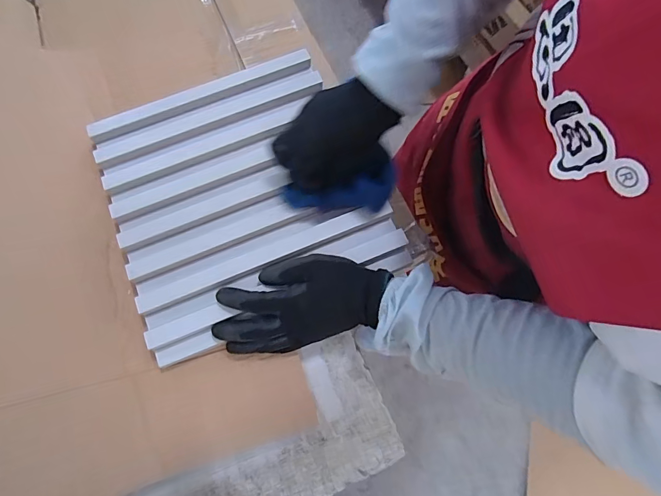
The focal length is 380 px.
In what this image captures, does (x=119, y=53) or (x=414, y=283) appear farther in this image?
(x=119, y=53)

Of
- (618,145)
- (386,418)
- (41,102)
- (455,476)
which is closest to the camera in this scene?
(618,145)

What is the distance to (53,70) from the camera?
0.480 meters

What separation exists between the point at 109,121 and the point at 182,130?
0.087 m

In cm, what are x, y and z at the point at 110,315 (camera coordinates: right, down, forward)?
(-23.7, 7.2, 39.1)

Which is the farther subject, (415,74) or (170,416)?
(170,416)

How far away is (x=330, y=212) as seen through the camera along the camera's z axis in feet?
1.368

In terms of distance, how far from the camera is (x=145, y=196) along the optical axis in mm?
413

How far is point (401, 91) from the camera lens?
33.0cm

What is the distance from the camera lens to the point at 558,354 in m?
0.293

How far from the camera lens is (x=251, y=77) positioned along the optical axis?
18.46 inches

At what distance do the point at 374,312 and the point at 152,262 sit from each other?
232 millimetres

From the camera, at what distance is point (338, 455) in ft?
1.355

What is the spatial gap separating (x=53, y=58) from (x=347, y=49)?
1.296 metres

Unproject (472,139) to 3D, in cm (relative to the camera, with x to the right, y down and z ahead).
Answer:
(14.7, -11.4, 42.1)

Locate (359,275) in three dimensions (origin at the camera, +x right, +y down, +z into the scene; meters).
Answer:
(0.026, 0.027, 0.375)

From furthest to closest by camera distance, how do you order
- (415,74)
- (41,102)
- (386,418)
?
(41,102), (386,418), (415,74)

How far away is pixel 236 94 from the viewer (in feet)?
1.519

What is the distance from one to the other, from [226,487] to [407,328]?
0.849 feet

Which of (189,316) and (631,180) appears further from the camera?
(189,316)

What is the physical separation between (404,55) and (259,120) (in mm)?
199

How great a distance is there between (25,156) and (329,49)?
53.51 inches

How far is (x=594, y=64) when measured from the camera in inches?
7.54
